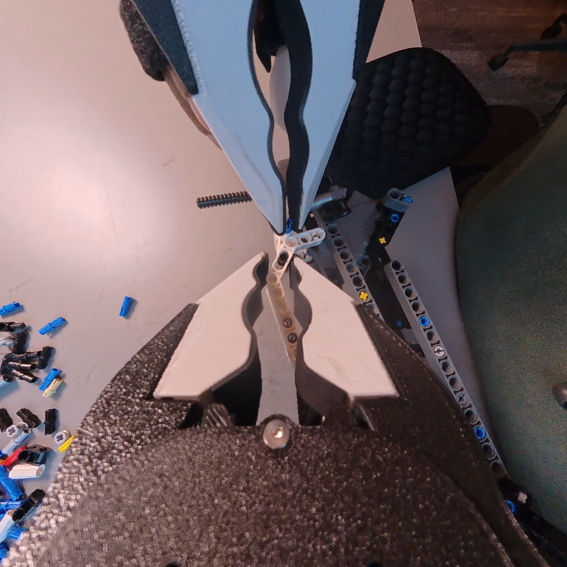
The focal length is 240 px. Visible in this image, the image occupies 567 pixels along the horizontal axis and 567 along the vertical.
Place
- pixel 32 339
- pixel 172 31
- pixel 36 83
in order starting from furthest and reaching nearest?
pixel 36 83, pixel 32 339, pixel 172 31

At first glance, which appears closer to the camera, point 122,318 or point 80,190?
point 122,318

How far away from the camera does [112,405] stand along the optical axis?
61mm

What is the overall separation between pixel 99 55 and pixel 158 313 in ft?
0.883

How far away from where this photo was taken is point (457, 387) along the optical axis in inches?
4.61

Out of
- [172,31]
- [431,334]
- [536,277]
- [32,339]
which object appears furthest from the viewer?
[32,339]

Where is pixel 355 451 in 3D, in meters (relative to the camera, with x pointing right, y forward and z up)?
(0.015, 0.049, -0.035)

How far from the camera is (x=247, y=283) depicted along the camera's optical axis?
108 mm

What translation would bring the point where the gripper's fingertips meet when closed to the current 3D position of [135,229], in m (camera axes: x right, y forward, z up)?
(-0.125, 0.049, 0.031)

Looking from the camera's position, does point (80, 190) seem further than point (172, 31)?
Yes

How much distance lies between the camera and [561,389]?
0.136 meters

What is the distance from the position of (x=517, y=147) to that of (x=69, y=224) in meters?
0.527

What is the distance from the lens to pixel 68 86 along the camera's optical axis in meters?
0.227

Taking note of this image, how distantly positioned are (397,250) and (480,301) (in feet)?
0.234

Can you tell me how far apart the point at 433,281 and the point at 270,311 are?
143 mm

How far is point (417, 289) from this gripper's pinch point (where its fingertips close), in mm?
127

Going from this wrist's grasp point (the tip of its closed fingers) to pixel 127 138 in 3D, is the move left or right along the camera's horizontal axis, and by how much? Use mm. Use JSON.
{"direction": "left", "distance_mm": 144}

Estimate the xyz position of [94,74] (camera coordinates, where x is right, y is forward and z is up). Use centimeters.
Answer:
(-18.4, 23.2, 20.3)

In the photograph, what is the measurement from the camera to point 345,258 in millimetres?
134

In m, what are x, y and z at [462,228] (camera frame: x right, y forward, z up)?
(0.156, 0.207, 0.048)

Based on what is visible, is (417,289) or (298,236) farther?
(417,289)

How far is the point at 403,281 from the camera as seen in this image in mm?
131

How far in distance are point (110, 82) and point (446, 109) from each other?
0.322 m

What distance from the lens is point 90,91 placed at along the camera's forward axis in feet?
0.747

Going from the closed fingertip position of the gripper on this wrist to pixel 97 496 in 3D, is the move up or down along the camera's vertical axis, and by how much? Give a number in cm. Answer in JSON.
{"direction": "down", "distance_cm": 5.3}

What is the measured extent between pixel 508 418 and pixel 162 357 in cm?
22.5

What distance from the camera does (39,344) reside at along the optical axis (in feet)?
0.583
